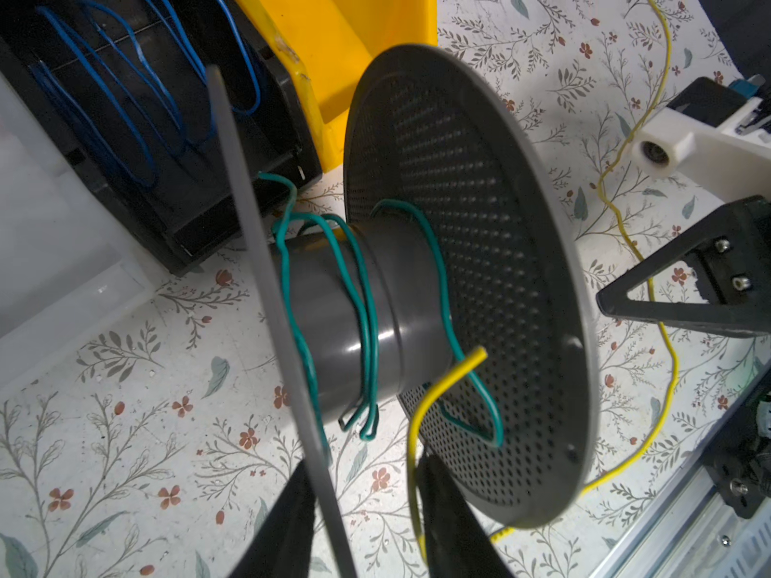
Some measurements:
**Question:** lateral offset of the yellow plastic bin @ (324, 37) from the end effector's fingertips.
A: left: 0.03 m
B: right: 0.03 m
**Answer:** A

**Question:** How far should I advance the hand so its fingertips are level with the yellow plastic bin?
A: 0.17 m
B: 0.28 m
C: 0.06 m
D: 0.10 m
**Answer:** B

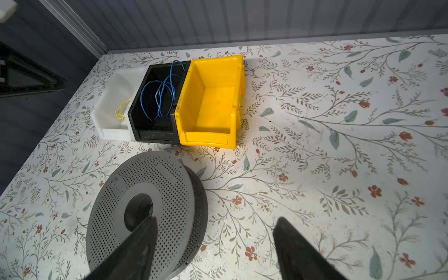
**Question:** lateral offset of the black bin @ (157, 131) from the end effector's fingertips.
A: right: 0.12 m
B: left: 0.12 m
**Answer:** B

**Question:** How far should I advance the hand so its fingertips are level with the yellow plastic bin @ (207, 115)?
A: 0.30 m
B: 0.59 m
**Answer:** A

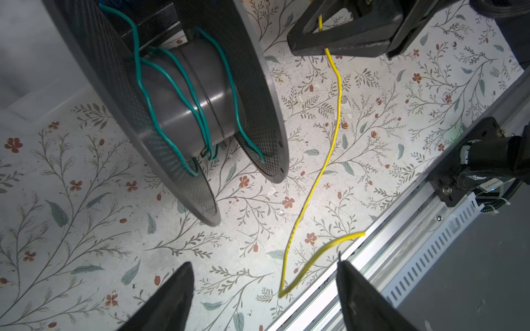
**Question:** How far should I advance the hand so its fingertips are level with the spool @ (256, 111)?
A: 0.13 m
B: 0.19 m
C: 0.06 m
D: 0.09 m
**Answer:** C

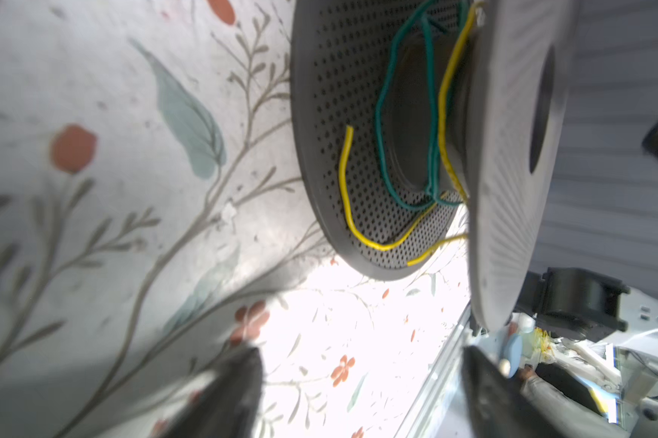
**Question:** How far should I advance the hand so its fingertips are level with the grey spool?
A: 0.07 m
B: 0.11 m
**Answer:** A

